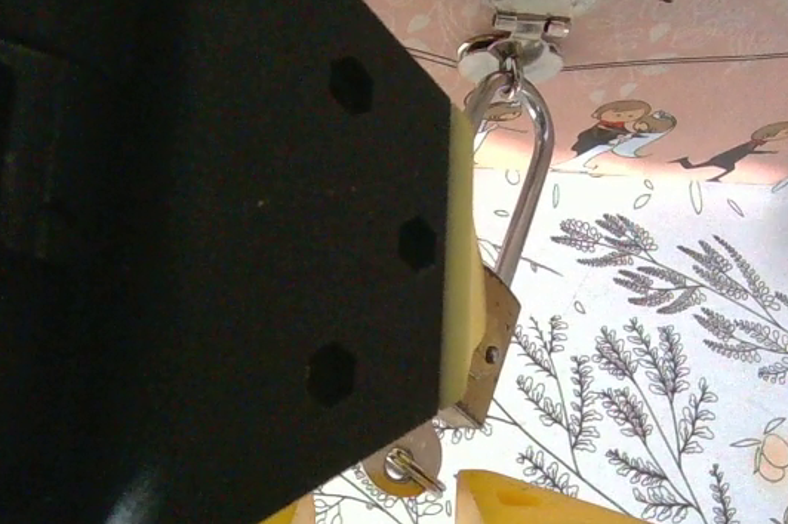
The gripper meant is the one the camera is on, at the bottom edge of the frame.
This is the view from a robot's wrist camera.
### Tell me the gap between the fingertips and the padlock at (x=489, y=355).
1.2in

